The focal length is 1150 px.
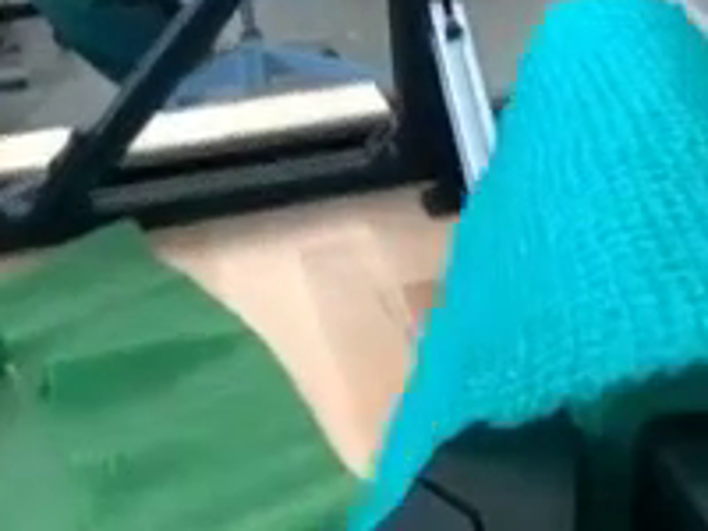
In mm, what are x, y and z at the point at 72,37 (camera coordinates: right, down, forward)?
(-607, -501, 2544)

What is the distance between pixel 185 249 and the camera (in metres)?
0.654

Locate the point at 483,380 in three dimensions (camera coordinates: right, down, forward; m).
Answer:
(0.010, 0.009, 0.090)

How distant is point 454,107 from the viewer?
636mm

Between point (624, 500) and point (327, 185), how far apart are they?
60.7 centimetres

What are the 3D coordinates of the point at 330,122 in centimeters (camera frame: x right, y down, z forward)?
(-1.3, -9.3, 74.2)

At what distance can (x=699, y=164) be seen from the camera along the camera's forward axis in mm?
109

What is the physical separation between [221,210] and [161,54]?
9.9 cm

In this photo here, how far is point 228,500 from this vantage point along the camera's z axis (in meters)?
0.463

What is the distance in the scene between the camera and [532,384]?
0.282 feet

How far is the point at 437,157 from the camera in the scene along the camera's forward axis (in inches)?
26.72

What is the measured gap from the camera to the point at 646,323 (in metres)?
0.086

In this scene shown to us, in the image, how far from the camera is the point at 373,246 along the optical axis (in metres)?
0.638

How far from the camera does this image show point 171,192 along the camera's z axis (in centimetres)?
68.1

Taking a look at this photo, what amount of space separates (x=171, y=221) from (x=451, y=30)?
0.195m

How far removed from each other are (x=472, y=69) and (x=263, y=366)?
210 mm
